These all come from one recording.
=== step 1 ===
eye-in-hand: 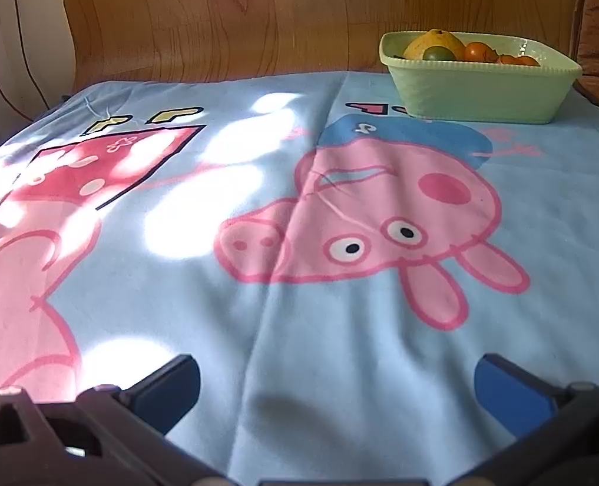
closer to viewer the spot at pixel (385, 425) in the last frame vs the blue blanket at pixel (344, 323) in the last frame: The spot at pixel (385, 425) in the last frame.
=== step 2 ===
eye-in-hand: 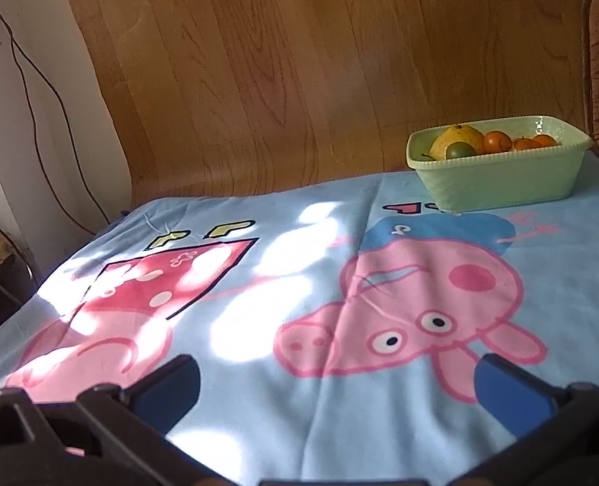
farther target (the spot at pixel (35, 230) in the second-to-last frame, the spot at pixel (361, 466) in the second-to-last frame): The spot at pixel (35, 230) in the second-to-last frame.
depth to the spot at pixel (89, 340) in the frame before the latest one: 196mm.
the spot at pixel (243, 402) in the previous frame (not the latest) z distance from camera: 162mm.
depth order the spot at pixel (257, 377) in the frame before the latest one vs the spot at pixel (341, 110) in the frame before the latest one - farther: The spot at pixel (341, 110) in the frame before the latest one.
